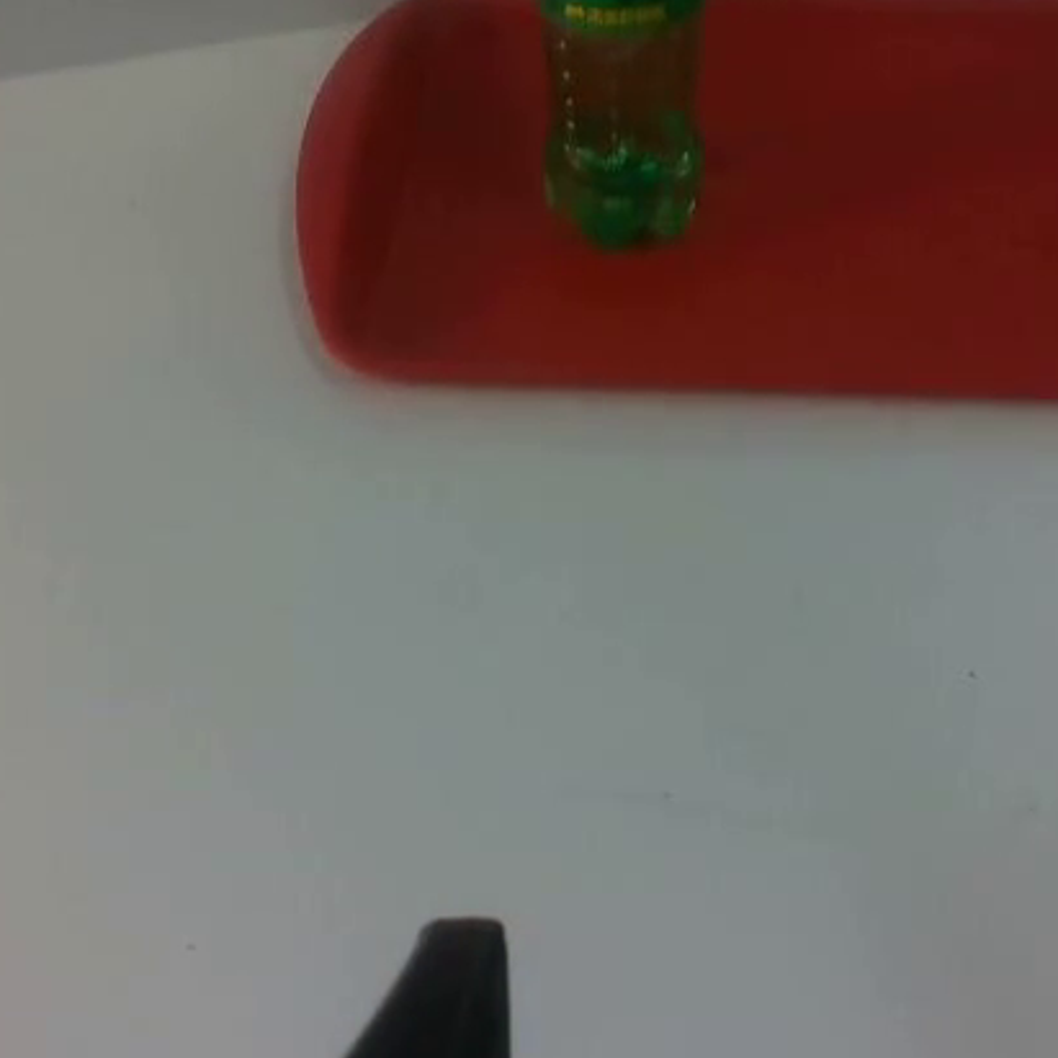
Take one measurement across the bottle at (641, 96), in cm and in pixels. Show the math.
Real size ≈ 5.2 cm
Edges: (552, 96), (693, 96)
Size in pixels = 693 - 552 = 141 px
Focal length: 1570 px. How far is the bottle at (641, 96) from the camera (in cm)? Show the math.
Distance from the camera = focal length × real size / size in pixels = 1570 × 5.2 / 141 = 57.9 cm
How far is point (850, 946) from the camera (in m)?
0.433
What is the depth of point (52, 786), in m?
0.475
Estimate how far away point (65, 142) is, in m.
0.683
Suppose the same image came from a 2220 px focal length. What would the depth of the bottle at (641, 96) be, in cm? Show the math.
Distance from the camera = focal length × real size / size in pixels = 2220 × 5.2 / 141 = 81.9 cm
